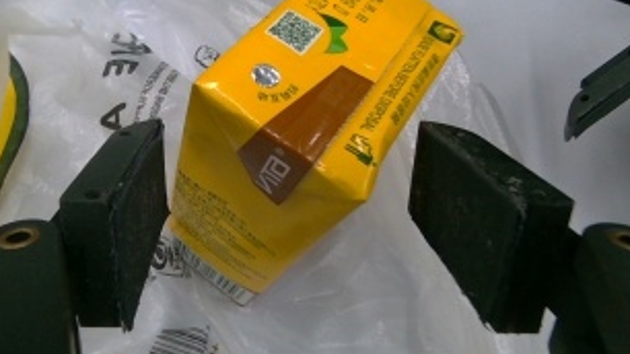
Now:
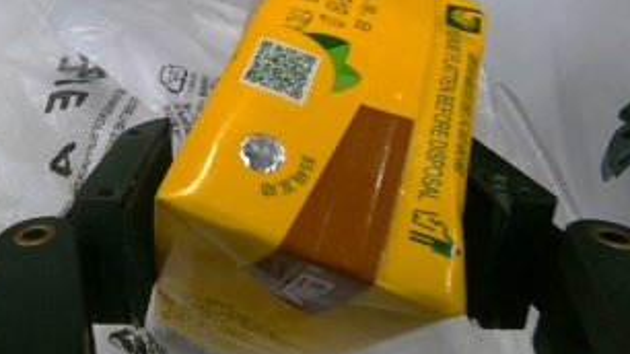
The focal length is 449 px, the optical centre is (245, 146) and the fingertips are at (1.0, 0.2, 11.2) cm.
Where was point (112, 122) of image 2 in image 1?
[157, 87]
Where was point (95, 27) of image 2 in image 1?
[143, 12]
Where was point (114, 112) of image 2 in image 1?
[158, 79]
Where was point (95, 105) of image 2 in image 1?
[144, 74]
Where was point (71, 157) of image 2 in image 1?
[121, 114]
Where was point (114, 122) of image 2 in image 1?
[159, 87]
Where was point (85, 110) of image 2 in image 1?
[135, 76]
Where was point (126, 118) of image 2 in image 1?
[169, 85]
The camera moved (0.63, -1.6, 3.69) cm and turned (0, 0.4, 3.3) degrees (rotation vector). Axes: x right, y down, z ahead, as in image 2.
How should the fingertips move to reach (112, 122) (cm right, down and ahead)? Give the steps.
In image 1: (157, 87)
Lens distortion: small
Without the rotation = (157, 87) rotated by (0, -0.4, -3.3) degrees = (150, 92)
Shift in x = 150 − 112 = 38 px
Pixels from centre = 150 − 245 = -95 px
Depth = (focal length × move right − pixels from centre × move ahead) / shift = (449 × 0.63 − (-95) × 3.69) / 38 = (282.87 − (-350.55)) / 38 = 633.42 / 38 = 16.7 cm
Right of the camera = (x − centre x) × depth / focal length = (112 − 245) × 16.7 / 449 = -4.9 cm
Down from the camera = (y − centre y) × depth / focal length = (122 − 146) × 16.7 / 449 = -0.9 cm
From the fingertips = (right, down, depth) − fingertips = (-4.9, -0.9, 16.7) − (1.0, 0.2, 11.2) = (-5.9, -1.1, 5.5) cm
Would closing now pinch that exact spot? no
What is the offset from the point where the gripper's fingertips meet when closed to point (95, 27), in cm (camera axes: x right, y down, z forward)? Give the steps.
In image 1: (143, 12)
Lens distortion: small
Without the rotation = (143, 12) rotated by (0, -0.4, -3.3) degrees = (132, 18)
Shift in x = 132 − 95 = 37 px
Pixels from centre = 132 − 245 = -113 px
Depth = (focal length × move right − pixels from centre × move ahead) / shift = (449 × 0.63 − (-113) × 3.69) / 37 = (282.87 − (-416.97)) / 37 = 699.84 / 37 = 18.9 cm
Right of the camera = (x − centre x) × depth / focal length = (95 − 245) × 18.9 / 449 = -6.3 cm
Down from the camera = (y − centre y) × depth / focal length = (27 − 146) × 18.9 / 449 = -5.0 cm
From the fingertips = (right, down, depth) − fingertips = (-6.3, -5.0, 18.9) − (1.0, 0.2, 11.2) = (-7.3, -5.2, 7.7) cm
Would closing now pinch that exact spot? no
